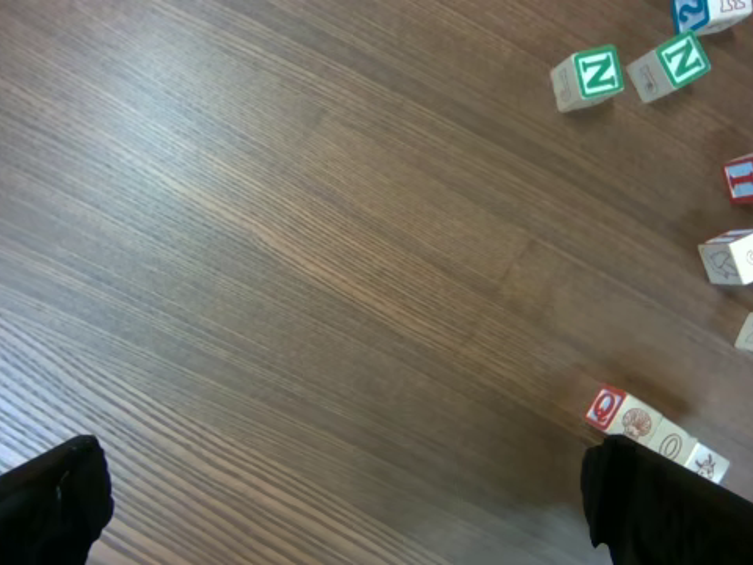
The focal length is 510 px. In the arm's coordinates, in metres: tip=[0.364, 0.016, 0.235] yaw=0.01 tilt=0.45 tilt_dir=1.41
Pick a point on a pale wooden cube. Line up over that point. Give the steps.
Pale wooden cube: pixel (741, 261)
Going straight down, the gripper lands at: (321, 328)
Error right in the image ≈ 0.276 m
Error up in the image ≈ 0.046 m
Image right, in the arm's axes = (cos(yaw), sin(yaw)) = (cos(0.01), sin(0.01)) = (1.000, 0.010)
Image up, in the arm's axes = (-sin(yaw), cos(yaw)) = (-0.010, 1.000)
Move = error right × image right + error up × image up = 0.276 × (1.000, 0.010) + 0.046 × (-0.010, 1.000) = (0.276, 0.049) m
New position = tip + move = (0.364, 0.016) + (0.276, 0.049) = (0.640, 0.065) m
Distance to move = √(0.276² + 0.049²) = 0.280 m
Already lined up (within 0.02 m)? 0.280 ≥ 0.02, so no
